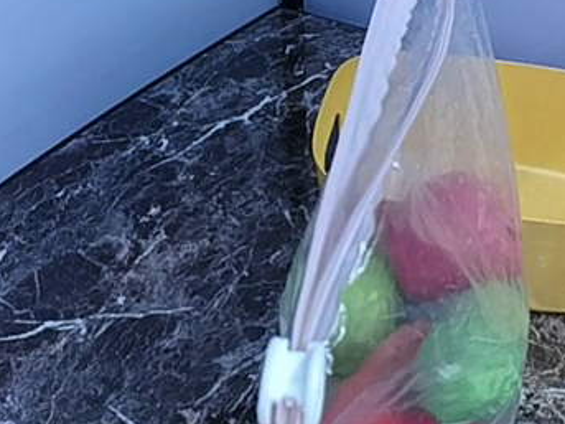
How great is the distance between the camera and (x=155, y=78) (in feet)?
2.421

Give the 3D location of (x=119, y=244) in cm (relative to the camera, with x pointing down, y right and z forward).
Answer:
(3.2, -14.9, 50.3)

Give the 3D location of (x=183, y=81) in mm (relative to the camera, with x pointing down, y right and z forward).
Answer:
(-167, -128, 710)

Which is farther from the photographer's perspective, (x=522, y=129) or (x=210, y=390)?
(x=522, y=129)

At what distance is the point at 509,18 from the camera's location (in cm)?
73.2

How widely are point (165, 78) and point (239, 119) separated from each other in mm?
145

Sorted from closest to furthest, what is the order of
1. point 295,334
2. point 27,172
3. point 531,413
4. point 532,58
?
point 295,334
point 531,413
point 27,172
point 532,58

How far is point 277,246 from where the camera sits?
499 millimetres

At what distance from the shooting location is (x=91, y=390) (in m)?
0.396

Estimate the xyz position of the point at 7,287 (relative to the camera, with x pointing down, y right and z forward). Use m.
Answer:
(0.073, -0.246, 0.467)

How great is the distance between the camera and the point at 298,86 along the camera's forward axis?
68.6 cm

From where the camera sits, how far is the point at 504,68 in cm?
48.9

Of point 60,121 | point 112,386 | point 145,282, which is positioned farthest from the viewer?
point 60,121

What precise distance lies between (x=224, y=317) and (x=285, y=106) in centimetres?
30.1

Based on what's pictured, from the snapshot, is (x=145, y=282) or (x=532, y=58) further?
(x=532, y=58)

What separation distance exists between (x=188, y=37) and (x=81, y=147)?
0.806 ft

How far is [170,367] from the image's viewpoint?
41.1cm

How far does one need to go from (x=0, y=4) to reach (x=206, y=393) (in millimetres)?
432

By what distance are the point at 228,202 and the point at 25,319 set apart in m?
0.218

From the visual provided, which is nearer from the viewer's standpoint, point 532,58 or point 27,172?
point 27,172

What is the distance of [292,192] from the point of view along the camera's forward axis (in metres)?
0.547

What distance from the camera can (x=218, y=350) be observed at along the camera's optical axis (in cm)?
42.2

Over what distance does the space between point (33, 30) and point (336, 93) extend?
0.341 m
